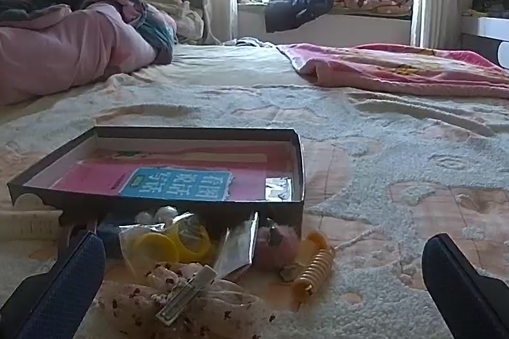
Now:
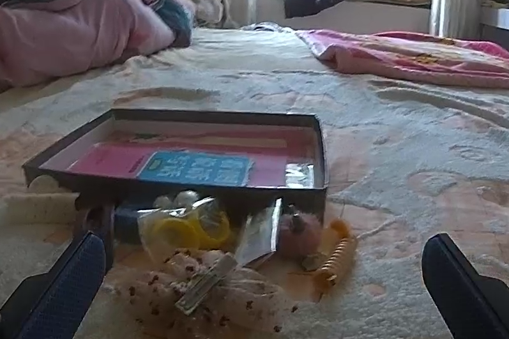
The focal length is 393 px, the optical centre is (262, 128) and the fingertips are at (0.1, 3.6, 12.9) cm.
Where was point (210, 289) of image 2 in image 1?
[189, 300]
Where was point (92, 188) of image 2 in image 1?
[75, 205]
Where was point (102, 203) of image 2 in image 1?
[85, 220]
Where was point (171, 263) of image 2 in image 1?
[152, 276]
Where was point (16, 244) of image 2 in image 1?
[3, 260]
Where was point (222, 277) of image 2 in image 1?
[201, 288]
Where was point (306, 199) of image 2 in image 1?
[284, 212]
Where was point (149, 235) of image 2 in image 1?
[130, 250]
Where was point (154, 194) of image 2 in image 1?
[135, 210]
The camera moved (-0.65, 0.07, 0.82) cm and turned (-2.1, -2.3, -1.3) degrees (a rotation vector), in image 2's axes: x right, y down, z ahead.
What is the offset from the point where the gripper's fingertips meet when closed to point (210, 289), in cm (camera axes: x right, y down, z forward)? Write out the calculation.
In image 1: (189, 300)
Lens distortion: too large to triangulate
Depth: about 21.1 cm
Right of the camera: about -3.0 cm
Down from the camera: about 9.2 cm
Offset = (right, down, depth) - fingertips = (-3.0, 9.2, 21.1) - (0.1, 3.6, 12.9) = (-3.1, 5.6, 8.2) cm
If I closed now, would that point be between the fingertips? no
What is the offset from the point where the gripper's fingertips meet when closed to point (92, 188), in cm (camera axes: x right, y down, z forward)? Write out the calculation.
In image 1: (75, 205)
Lens distortion: too large to triangulate
Depth: about 34.0 cm
Right of the camera: about -15.9 cm
Down from the camera: about 5.5 cm
Offset = (right, down, depth) - fingertips = (-15.9, 5.5, 34.0) - (0.1, 3.6, 12.9) = (-16.0, 1.9, 21.1) cm
If I closed now, would that point be between the fingertips? no
